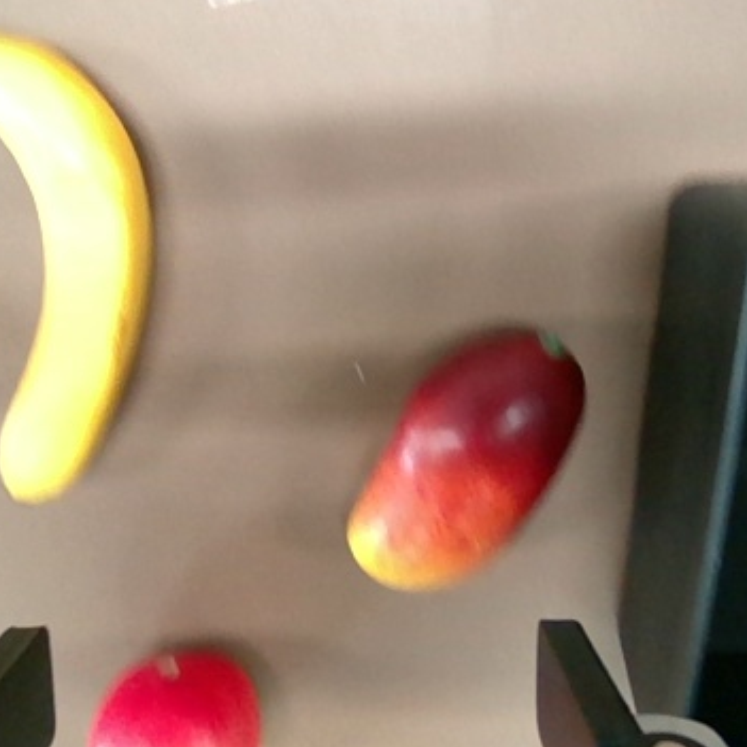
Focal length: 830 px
Prompt: Would it be wrong to say the banana is in the right half of the picture?
1. no
2. yes
Response: 2

Prompt: After mirroring the image top-to-bottom, on which side of the gripper, right or left, would the apple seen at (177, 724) sit?
1. left
2. right
Response: 1

Prompt: Suppose a camera move to centre the banana is too small. Which side of centre will the banana still be on, left or right?
1. left
2. right
Response: 1

Prompt: Suppose the apple is slid to the left in the camera's view while the gripper stays still. Relative to the gripper, is the apple moving toward it or away from it?
1. away from it
2. toward it
Response: 1

